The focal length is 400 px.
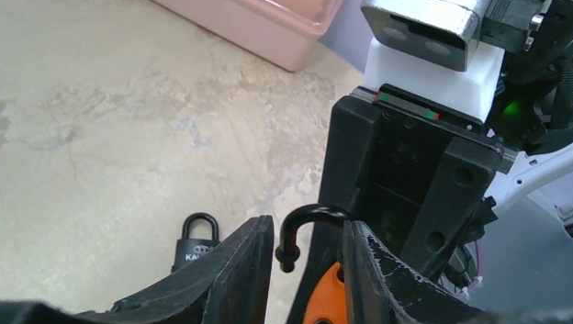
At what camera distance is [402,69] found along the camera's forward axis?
173 millimetres

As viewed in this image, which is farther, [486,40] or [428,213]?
[428,213]

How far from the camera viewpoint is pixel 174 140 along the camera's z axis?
0.549 metres

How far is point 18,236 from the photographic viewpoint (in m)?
0.428

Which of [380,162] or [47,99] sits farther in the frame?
[47,99]

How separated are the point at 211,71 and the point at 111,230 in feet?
0.972

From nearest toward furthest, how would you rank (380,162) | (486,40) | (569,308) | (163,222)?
(486,40), (380,162), (163,222), (569,308)

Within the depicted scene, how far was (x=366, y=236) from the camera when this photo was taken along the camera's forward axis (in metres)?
0.116

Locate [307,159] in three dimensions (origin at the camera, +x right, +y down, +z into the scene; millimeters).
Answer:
(33, -4, 605)

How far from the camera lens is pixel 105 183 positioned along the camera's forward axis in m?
0.487

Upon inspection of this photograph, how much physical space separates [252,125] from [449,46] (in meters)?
0.482

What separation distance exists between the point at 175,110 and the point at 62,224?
8.22 inches

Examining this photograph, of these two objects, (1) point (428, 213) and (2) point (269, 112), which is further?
(2) point (269, 112)

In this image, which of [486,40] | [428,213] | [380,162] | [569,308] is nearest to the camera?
[486,40]

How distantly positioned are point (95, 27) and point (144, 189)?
0.285m

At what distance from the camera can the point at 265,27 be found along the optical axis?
62.9 cm

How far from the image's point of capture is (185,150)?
54.6cm

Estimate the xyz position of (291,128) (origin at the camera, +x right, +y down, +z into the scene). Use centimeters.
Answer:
(1.0, -5.4, 62.9)

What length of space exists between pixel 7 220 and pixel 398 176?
1.380 ft

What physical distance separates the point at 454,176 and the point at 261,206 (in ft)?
1.294

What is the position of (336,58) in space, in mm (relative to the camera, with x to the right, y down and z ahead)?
(100, -203, 768)

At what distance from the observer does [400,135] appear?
0.175m

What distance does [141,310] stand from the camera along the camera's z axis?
0.069 m
